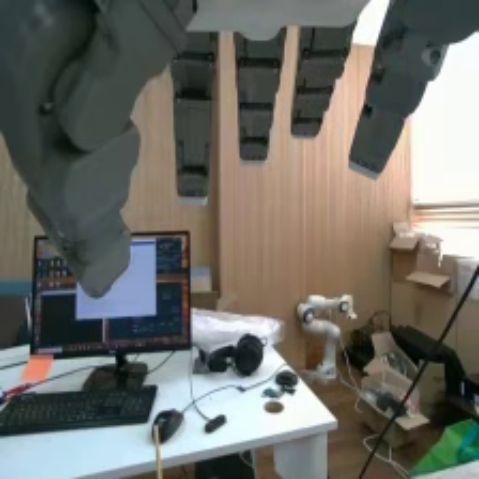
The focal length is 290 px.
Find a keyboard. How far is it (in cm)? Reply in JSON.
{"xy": [26, 413], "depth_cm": 83.8}
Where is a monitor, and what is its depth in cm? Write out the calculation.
Location: (146, 311)
Endpoints: (33, 311), (189, 311)
Apparent size = 189 - 33 = 156 px
Actual size ~ 53.1 cm
Distance = focal length * actual size / apparent size = 290 * 53.1 / 156 = 98.7 cm
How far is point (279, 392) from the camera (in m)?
0.95
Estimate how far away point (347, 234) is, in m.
3.02
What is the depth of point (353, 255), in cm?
304.6
